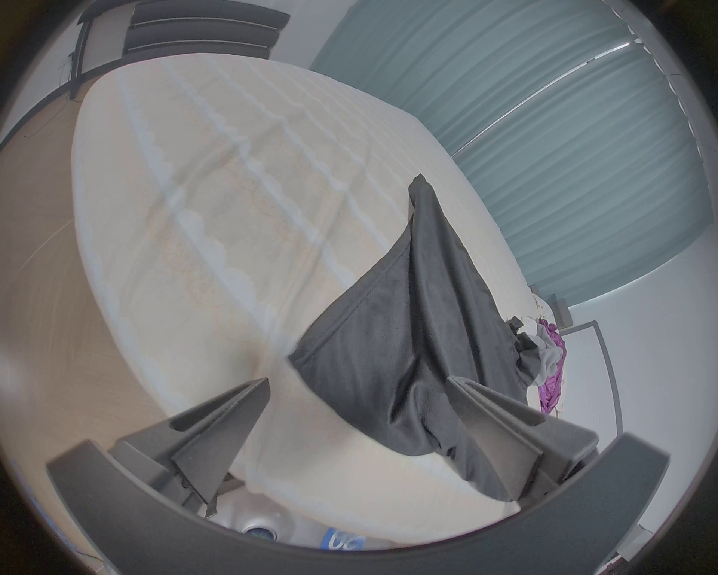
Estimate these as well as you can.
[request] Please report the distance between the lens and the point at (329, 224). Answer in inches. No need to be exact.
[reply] 7
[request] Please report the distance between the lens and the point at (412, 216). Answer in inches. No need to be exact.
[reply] 11
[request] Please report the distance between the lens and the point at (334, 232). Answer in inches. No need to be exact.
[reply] 7
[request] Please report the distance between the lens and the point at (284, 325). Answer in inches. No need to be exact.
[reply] 5
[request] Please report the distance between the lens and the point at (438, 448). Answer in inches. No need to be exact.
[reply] 6
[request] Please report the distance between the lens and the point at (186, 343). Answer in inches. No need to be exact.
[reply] 3
